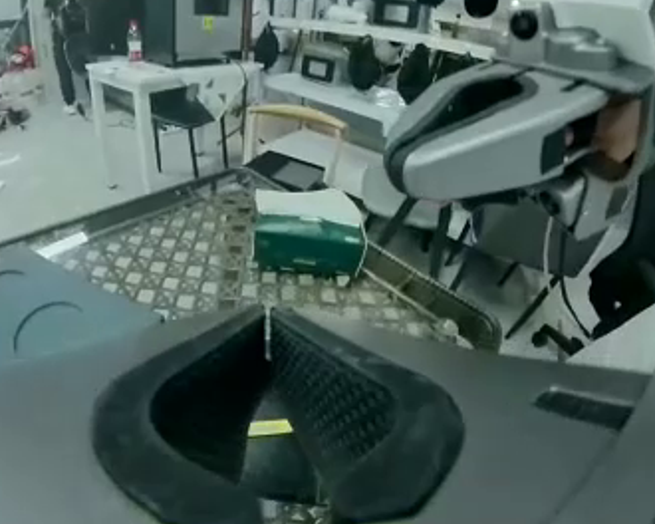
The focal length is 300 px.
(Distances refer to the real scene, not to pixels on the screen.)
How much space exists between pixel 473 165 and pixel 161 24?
1449mm

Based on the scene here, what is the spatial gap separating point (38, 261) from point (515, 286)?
1927 mm

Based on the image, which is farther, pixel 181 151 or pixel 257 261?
pixel 181 151

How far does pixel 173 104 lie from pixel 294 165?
1.035 m

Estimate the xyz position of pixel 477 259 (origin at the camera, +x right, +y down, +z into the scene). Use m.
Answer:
(0.855, 0.015, 1.731)

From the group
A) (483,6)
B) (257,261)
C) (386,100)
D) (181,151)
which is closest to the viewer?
(257,261)

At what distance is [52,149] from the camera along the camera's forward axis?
61.81 inches

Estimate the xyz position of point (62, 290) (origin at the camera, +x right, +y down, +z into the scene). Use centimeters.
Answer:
(-28.0, 5.2, 25.9)

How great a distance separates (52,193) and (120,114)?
4.606ft

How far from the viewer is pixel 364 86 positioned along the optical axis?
1.252m

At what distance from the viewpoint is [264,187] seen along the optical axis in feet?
2.114

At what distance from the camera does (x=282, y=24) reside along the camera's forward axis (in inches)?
49.17

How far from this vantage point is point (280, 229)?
42.4 cm

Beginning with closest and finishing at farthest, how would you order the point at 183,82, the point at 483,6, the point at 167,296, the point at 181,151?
the point at 167,296 → the point at 483,6 → the point at 183,82 → the point at 181,151

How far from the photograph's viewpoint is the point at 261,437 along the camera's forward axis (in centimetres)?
31.6

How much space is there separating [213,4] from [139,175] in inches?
46.17

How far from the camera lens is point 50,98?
2.203 meters

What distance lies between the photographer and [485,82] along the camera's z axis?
13.9 centimetres

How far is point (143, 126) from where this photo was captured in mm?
1001

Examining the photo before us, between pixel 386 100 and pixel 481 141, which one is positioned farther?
pixel 386 100

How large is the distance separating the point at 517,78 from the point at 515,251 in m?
0.990

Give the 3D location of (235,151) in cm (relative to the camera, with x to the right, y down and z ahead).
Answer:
(-68.8, -81.5, 207.7)

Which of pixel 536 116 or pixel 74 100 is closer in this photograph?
pixel 536 116
